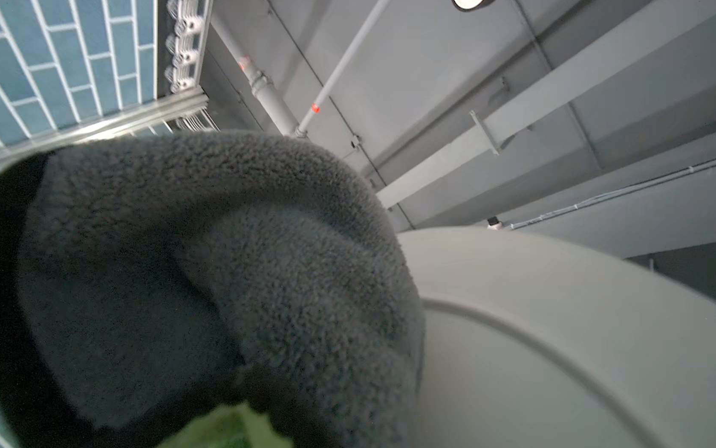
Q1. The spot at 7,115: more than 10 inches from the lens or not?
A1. Yes.

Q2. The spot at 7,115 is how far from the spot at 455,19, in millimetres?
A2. 1914 millimetres.

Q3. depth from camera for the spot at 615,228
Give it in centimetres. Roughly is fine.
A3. 161 centimetres.

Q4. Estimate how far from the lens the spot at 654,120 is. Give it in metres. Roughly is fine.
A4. 1.48 metres.

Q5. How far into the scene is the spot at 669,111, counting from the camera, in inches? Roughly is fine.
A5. 57 inches.

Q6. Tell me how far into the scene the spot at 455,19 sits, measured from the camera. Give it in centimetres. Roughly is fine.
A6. 171 centimetres.

